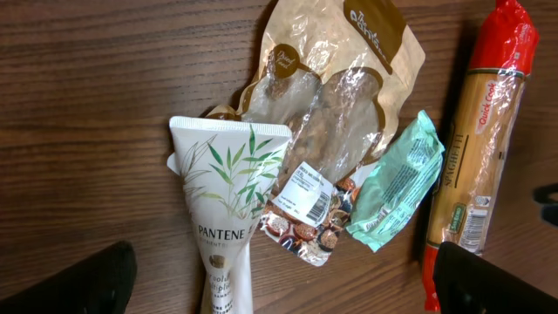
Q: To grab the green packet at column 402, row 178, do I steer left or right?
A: right
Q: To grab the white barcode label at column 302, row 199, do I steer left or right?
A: right
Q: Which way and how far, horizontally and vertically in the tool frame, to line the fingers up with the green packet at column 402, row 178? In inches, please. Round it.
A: 4 inches right, 2 inches down
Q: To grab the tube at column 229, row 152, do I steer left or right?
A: left
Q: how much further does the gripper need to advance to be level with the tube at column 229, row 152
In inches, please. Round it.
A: about 4 inches
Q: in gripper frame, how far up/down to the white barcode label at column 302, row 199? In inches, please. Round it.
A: 2 inches down
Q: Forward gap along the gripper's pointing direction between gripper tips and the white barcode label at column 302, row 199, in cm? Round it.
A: about 11 centimeters
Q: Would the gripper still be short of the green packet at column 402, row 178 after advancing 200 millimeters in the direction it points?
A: no
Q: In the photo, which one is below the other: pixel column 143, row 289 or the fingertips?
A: pixel column 143, row 289
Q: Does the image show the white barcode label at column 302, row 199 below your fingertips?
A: no
